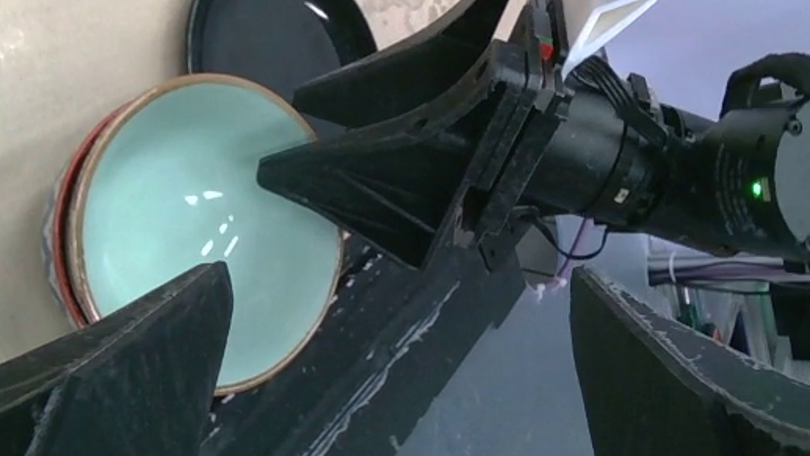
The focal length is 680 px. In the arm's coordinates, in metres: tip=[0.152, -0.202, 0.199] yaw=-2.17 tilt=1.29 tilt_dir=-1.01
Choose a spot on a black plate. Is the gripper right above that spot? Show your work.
Black plate: at (278, 25)
Spot straight below the gripper: (2, 294)
Offset right in the picture ≈ 0.121 m
Offset up in the picture ≈ 0.155 m
Picture right, in the arm's axes = (cos(yaw), sin(yaw)) = (cos(-2.17), sin(-2.17)) = (-0.564, -0.826)
Picture up, in the arm's axes = (-sin(yaw), cos(yaw)) = (0.826, -0.564)
Move = offset right × picture right + offset up × picture up = 0.121 × (-0.564, -0.826) + 0.155 × (0.826, -0.564) = (0.060, -0.187) m
New position = tip + move = (0.152, -0.202) + (0.060, -0.187) = (0.212, -0.389) m
Distance to move = √(0.060² + (-0.187)²) = 0.196 m
Lined up (within 0.02 m)? 0.196 ≥ 0.02, so no
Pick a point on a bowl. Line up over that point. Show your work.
Bowl: at (171, 210)
Spot straight below the gripper: (2, 294)
Offset right in the picture ≈ 0.042 m
Offset up in the picture ≈ 0.035 m
Picture right, in the arm's axes = (cos(yaw), sin(yaw)) = (cos(-2.17), sin(-2.17)) = (-0.564, -0.826)
Picture up, in the arm's axes = (-sin(yaw), cos(yaw)) = (0.826, -0.564)
Move = offset right × picture right + offset up × picture up = 0.042 × (-0.564, -0.826) + 0.035 × (0.826, -0.564) = (0.005, -0.054) m
New position = tip + move = (0.152, -0.202) + (0.005, -0.054) = (0.157, -0.256) m
Distance to move = √(0.005² + (-0.054)²) = 0.054 m
Lined up before moving (within 0.02 m)? 0.054 ≥ 0.02, so no
